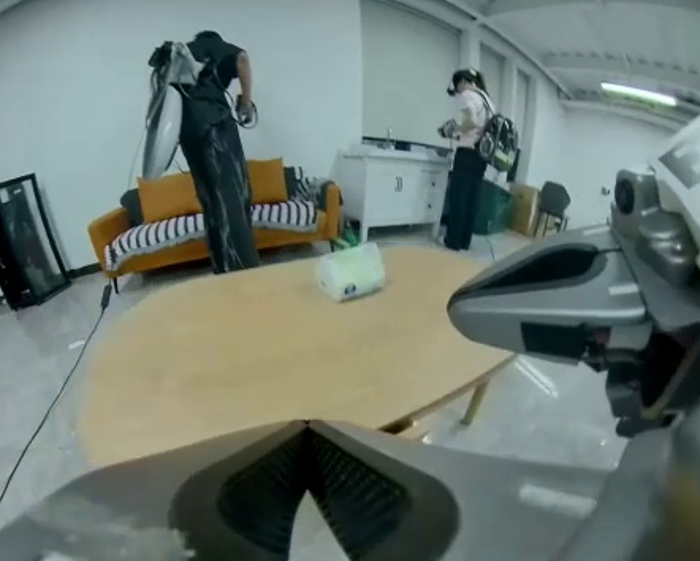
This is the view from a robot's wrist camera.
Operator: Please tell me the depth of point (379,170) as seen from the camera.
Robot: I'd say 1.87 m.
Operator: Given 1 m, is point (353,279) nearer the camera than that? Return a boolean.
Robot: true
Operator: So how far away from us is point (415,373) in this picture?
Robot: That's 0.35 m.
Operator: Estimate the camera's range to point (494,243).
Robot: Roughly 2.56 m.
